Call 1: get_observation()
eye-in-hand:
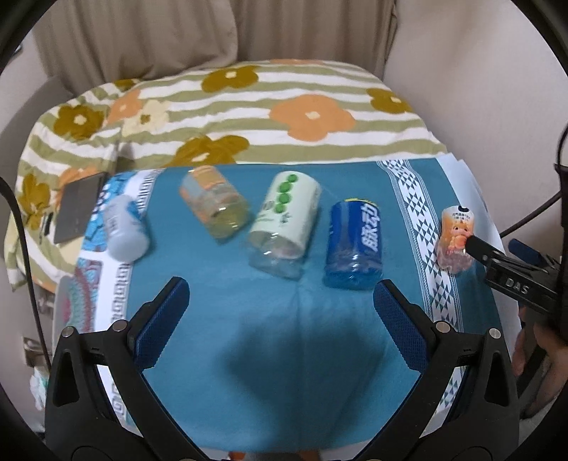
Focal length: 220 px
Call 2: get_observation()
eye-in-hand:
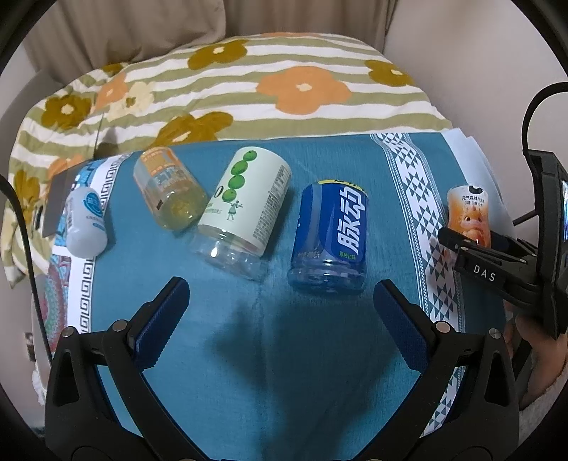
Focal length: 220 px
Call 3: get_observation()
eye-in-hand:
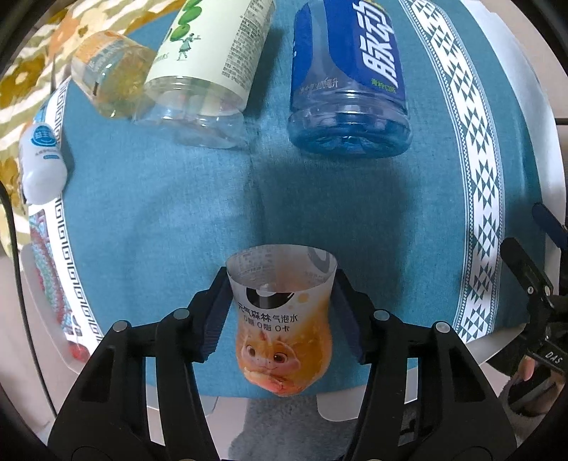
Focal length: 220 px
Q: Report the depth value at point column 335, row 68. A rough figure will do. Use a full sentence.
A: From the lens, point column 335, row 68 is about 75 mm away.
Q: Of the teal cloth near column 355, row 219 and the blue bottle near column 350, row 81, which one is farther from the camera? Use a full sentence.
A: Of the blue bottle near column 350, row 81 and the teal cloth near column 355, row 219, the more remote from the camera is the teal cloth.
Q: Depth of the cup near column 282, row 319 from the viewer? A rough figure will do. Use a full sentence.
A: Measured from the camera, the cup near column 282, row 319 is 85 mm away.
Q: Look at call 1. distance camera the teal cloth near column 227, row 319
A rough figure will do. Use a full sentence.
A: The z-distance from the camera to the teal cloth near column 227, row 319 is 221 mm.
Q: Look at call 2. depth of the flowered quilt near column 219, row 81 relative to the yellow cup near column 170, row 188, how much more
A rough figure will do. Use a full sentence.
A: The distance from the camera to the flowered quilt near column 219, row 81 exceeds that to the yellow cup near column 170, row 188 by 443 mm.
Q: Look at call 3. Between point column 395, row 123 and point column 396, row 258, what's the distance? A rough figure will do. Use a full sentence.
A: The actual distance between point column 395, row 123 and point column 396, row 258 is close to 100 mm.
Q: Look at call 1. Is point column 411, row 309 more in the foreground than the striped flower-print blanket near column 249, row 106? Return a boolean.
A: True
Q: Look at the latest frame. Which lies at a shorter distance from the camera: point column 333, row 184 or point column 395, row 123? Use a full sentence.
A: The nearer to the camera, of point column 333, row 184 and point column 395, row 123, is point column 395, row 123.
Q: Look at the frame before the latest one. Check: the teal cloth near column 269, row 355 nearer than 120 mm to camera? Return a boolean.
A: False
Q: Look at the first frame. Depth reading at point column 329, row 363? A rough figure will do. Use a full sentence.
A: From where the picture was taken, point column 329, row 363 is about 196 mm away.
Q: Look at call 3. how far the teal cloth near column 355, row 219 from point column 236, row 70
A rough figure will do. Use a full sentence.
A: The vector from the teal cloth near column 355, row 219 to point column 236, row 70 has a length of 115 mm.
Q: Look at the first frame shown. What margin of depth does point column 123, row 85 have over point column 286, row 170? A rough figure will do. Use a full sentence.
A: The distance from the camera to point column 123, row 85 exceeds that to point column 286, row 170 by 553 mm.
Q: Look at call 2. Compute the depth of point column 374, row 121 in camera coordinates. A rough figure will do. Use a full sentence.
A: As far as I can tell, point column 374, row 121 is 526 mm from the camera.
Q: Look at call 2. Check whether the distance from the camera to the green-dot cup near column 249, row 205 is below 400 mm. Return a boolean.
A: True
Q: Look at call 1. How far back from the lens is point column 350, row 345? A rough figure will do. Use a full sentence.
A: The distance from the camera to point column 350, row 345 is 206 mm.
